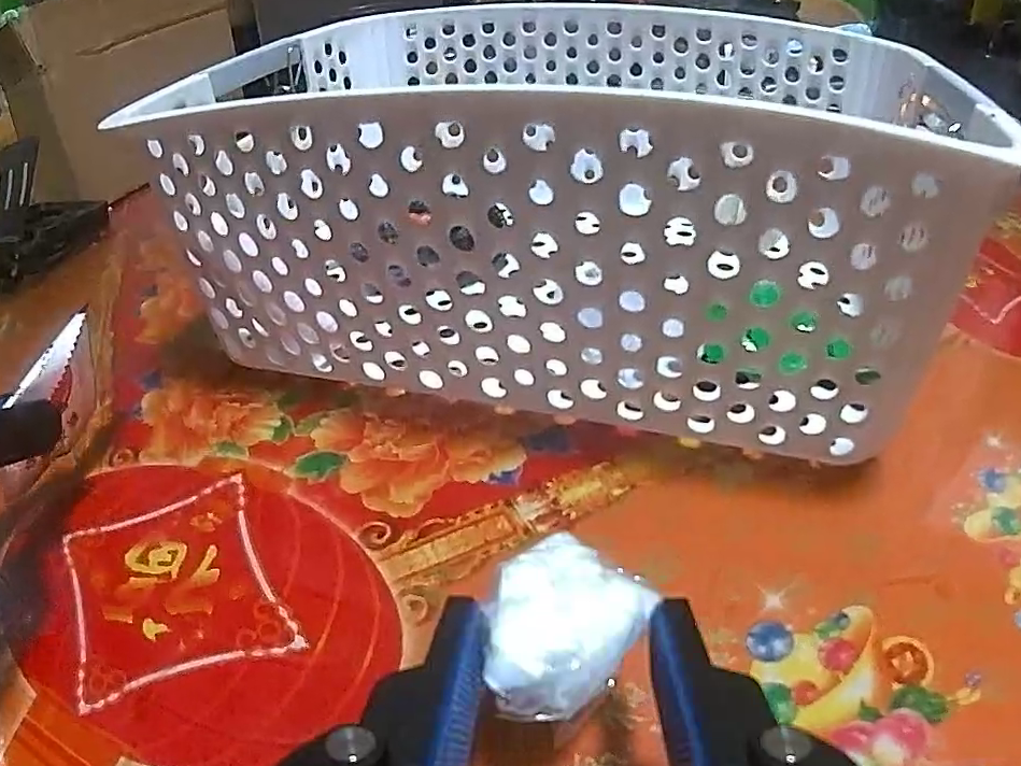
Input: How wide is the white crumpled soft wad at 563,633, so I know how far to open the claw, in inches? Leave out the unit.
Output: 1.0
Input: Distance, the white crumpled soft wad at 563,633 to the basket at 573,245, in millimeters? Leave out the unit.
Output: 99
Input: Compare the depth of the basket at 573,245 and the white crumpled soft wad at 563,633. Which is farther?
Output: basket
